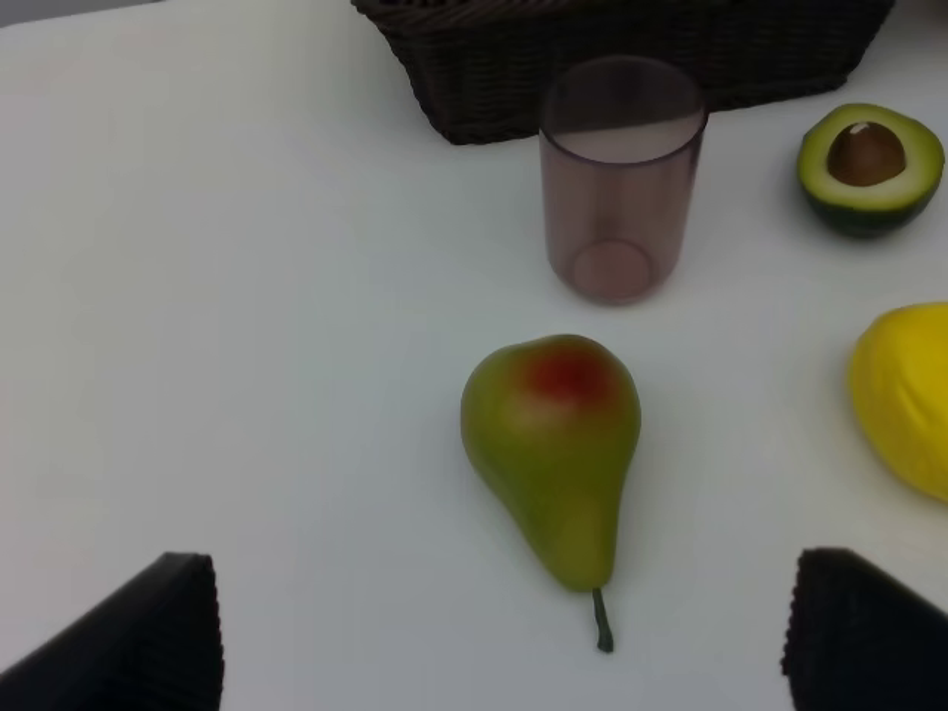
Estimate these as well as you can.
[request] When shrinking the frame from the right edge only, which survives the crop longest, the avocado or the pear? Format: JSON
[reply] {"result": "the pear"}
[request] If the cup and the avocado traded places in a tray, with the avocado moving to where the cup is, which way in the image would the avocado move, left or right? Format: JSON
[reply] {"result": "left"}
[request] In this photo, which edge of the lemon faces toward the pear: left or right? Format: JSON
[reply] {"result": "left"}
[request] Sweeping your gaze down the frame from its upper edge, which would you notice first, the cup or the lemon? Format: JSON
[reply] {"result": "the cup"}
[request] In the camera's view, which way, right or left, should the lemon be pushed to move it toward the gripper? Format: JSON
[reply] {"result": "left"}
